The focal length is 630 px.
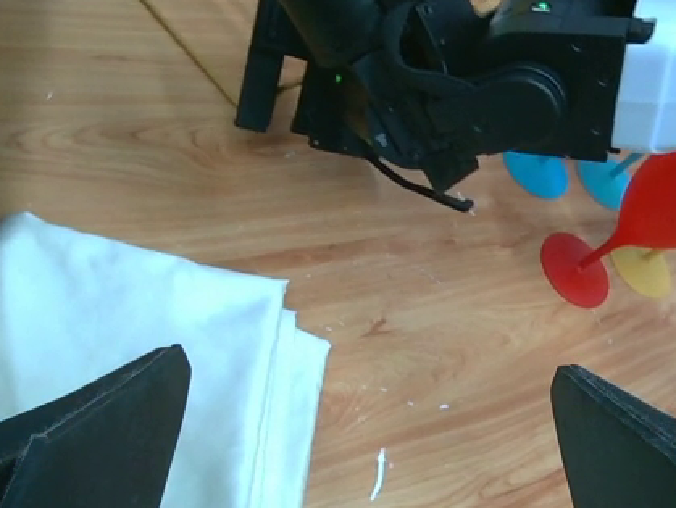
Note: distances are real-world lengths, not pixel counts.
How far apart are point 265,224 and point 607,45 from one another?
265 mm

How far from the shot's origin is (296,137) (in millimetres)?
496

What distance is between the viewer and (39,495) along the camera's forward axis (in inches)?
3.35

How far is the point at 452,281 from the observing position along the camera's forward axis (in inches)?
19.13

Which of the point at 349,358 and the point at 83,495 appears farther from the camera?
the point at 349,358

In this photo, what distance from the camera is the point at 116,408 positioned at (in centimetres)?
11.0

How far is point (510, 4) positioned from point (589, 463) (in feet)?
0.69

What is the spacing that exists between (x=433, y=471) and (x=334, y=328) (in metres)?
0.11

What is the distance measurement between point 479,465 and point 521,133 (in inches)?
9.80

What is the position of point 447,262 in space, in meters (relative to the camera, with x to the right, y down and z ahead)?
(0.087, 0.007, 0.494)

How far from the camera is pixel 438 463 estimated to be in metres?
0.40

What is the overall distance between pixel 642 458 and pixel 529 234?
47.1 centimetres

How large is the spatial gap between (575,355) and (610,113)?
0.30 m

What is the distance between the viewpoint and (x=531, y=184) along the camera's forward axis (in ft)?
1.90

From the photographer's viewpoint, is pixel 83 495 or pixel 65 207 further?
pixel 65 207

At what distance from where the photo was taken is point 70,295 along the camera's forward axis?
354 mm

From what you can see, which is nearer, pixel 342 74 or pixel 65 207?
pixel 342 74

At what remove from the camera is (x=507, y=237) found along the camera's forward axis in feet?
1.75

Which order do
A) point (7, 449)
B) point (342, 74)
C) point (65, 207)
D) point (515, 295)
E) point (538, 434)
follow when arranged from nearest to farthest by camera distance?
1. point (7, 449)
2. point (342, 74)
3. point (65, 207)
4. point (538, 434)
5. point (515, 295)

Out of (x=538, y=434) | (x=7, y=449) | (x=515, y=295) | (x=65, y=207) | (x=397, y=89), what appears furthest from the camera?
(x=515, y=295)

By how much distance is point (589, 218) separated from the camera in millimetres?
593

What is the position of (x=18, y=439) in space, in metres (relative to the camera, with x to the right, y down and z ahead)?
(-0.046, 0.027, 0.090)

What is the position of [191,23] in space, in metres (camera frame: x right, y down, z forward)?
(-0.115, -0.180, 0.512)
